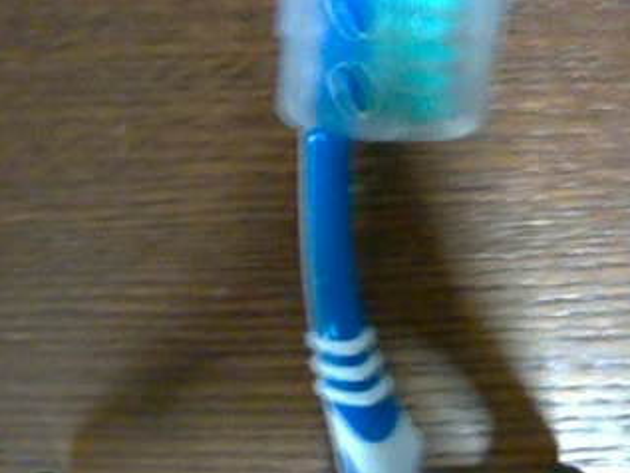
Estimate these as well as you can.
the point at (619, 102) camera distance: 9 cm
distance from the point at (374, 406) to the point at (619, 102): 5 cm
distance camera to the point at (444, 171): 9 cm
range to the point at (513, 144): 9 cm
